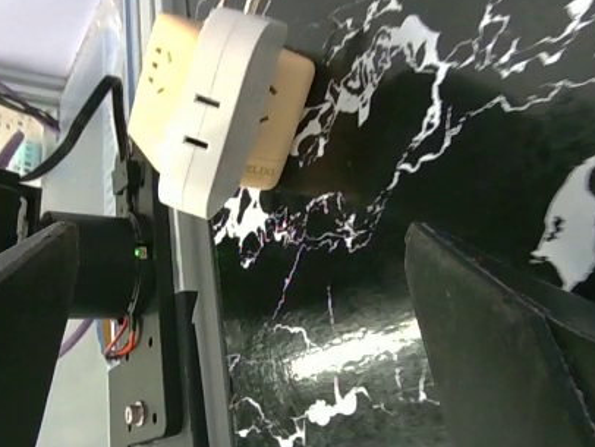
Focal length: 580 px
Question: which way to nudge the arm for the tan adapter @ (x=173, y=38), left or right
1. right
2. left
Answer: 2

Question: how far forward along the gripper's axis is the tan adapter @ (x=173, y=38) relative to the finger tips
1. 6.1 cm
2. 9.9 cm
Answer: 2

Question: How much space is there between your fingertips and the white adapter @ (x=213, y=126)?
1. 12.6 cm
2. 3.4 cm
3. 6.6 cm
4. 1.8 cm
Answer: 2

